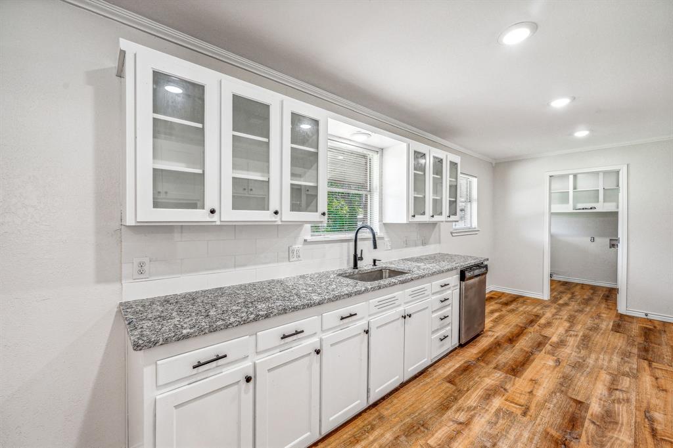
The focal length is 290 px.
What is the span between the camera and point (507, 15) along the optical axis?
162cm

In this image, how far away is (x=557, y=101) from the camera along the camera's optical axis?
278cm

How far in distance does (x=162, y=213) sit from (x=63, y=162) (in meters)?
0.58

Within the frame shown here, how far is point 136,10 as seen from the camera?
5.32 ft

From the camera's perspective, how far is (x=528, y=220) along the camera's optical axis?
511cm

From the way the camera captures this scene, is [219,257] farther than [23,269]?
Yes

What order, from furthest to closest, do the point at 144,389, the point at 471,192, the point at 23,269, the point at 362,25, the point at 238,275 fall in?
the point at 471,192 → the point at 238,275 → the point at 362,25 → the point at 23,269 → the point at 144,389

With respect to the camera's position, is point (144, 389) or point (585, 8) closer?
point (144, 389)

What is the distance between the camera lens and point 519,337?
348cm

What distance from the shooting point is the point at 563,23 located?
5.50 ft

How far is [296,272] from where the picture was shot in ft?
7.89

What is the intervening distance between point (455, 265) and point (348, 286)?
154 cm

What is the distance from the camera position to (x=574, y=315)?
14.0ft

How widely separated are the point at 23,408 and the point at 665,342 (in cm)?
570

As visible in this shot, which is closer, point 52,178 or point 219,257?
point 52,178

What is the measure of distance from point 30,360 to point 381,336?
6.60 feet

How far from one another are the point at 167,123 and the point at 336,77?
139cm

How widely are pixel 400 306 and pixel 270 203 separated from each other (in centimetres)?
135

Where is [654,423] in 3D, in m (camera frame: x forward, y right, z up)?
(2.04, 2.27, -1.42)

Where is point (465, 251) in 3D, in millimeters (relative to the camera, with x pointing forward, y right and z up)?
(4770, 2159, -456)

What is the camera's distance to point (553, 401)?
90.0 inches

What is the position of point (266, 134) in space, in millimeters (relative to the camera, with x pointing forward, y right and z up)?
(1878, -461, 586)

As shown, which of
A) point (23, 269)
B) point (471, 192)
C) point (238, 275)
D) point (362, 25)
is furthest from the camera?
point (471, 192)
